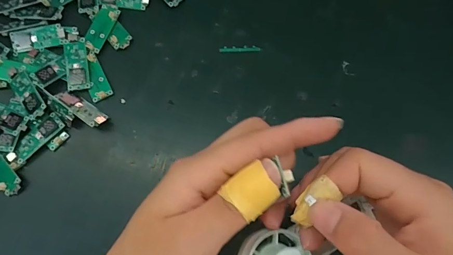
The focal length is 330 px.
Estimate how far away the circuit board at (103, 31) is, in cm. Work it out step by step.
Edge pixels: (114, 5), (91, 45)
Physical span ~ 4.3 cm
Span in the image = sqrt((114 - 91)**2 + (45 - 5)**2) = 46 px
Depth = focal length * physical span / span in the image = 330 * 4.3 / 46 = 30.8 cm
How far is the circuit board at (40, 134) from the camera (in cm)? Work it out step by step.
Edge pixels: (17, 161), (62, 121)
Physical span ~ 5.2 cm
Span in the image = sqrt((62 - 17)**2 + (161 - 121)**2) = 60 px
Depth = focal length * physical span / span in the image = 330 * 5.2 / 60 = 28.6 cm
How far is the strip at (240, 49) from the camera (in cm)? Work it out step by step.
Edge pixels: (219, 50), (261, 48)
Physical span ~ 3.9 cm
Span in the image = sqrt((261 - 219)**2 + (50 - 48)**2) = 42 px
Depth = focal length * physical span / span in the image = 330 * 3.9 / 42 = 30.6 cm
